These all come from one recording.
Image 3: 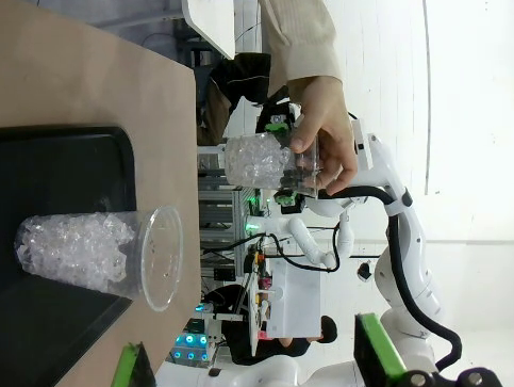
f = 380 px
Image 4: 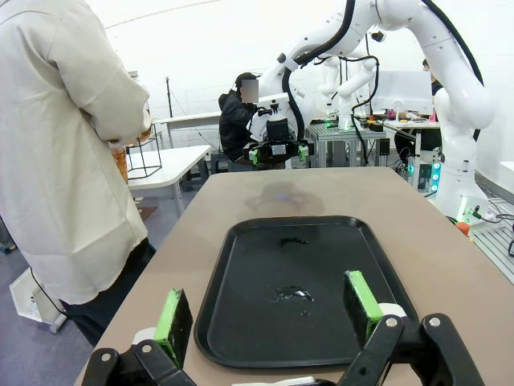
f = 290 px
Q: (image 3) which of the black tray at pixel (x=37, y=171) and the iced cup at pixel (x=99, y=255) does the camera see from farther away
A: The black tray
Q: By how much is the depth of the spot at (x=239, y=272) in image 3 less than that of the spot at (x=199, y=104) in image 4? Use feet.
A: 4.2 ft
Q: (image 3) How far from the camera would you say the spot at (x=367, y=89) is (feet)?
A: About 12.7 ft
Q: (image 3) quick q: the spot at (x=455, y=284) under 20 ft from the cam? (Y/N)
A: Y
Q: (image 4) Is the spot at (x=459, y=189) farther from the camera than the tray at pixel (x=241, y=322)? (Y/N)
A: Y
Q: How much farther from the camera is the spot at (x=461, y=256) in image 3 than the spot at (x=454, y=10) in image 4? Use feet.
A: 5.2 ft
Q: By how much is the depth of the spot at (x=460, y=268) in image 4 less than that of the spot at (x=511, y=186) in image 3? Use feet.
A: 11.3 ft
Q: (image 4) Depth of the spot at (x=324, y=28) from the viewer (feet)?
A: About 2.0 ft
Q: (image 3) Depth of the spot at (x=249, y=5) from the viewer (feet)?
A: About 12.0 ft
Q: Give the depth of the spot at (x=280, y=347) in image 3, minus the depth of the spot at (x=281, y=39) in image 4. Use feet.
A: -1.6 ft
